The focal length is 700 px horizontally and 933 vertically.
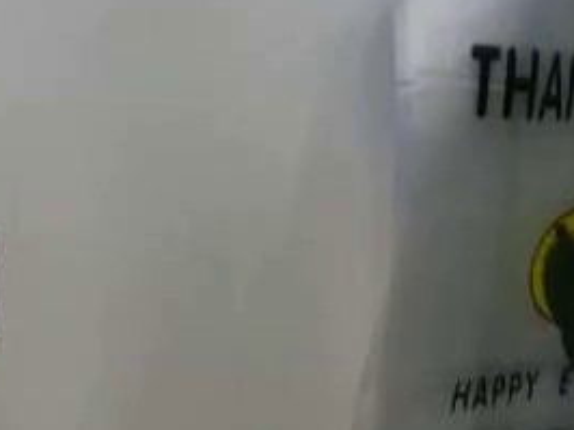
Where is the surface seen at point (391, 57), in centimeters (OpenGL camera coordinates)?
(6.7, 7.6, -47.2)

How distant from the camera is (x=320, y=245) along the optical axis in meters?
0.488

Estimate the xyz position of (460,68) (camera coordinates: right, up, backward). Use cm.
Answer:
(9.5, 6.0, -40.6)

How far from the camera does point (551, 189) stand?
0.463 m

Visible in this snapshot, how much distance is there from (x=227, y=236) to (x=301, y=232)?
0.050m

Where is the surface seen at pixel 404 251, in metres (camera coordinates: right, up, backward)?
(0.066, -0.016, -0.409)

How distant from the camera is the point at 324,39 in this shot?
46.7 centimetres

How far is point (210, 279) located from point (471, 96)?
0.631 ft

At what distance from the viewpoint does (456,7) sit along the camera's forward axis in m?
0.400

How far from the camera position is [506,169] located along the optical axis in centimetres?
44.0

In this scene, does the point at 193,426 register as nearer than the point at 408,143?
No

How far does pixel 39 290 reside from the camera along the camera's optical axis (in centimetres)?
47.8

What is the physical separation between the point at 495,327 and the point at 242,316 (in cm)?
16.5

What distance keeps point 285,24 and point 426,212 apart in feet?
0.435

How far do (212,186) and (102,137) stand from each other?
0.078 metres

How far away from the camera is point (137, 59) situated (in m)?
0.460

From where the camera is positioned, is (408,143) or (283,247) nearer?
(408,143)

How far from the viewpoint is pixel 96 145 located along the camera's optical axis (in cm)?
46.6

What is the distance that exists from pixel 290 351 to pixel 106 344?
130 mm

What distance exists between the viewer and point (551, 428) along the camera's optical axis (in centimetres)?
47.0
